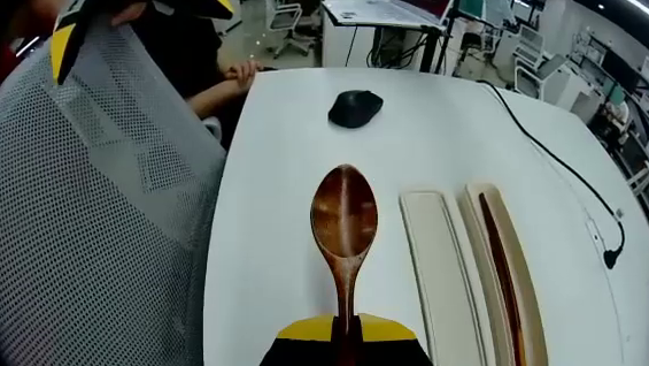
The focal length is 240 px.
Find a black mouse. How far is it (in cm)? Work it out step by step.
Position in the image: (355, 107)
Edges: (336, 98), (370, 118)
Size in pixels = √((370 − 336)² + (118 − 98)²) = 39 px
True size ≈ 5.8 cm
Distance from the camera = focal length × true size ÷ size in pixels = 240 × 5.8 ÷ 39 = 35.7 cm
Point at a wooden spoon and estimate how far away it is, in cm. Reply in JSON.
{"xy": [345, 207], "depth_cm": 14.5}
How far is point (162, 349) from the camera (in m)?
0.141
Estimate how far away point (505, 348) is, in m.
0.160
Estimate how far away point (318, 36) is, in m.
2.532
